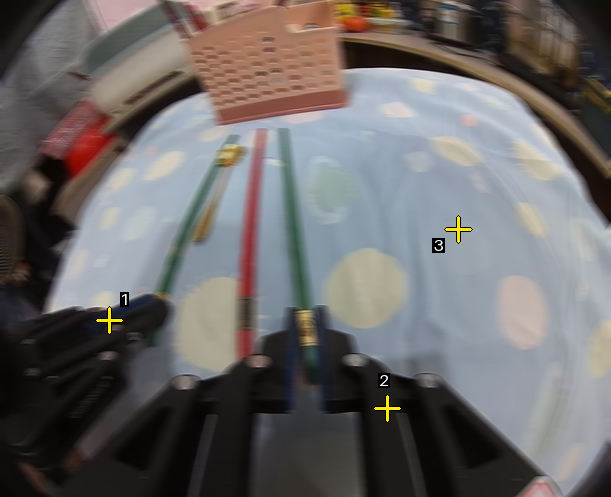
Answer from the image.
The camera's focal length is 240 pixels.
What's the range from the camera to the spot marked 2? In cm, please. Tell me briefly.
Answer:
Somewhere near 5.3 centimeters.
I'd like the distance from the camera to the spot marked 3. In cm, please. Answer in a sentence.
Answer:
The depth is 13.5 centimeters.
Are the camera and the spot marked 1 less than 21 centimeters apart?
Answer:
Yes
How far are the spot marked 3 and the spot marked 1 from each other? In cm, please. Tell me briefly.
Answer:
About 22.8 centimeters.
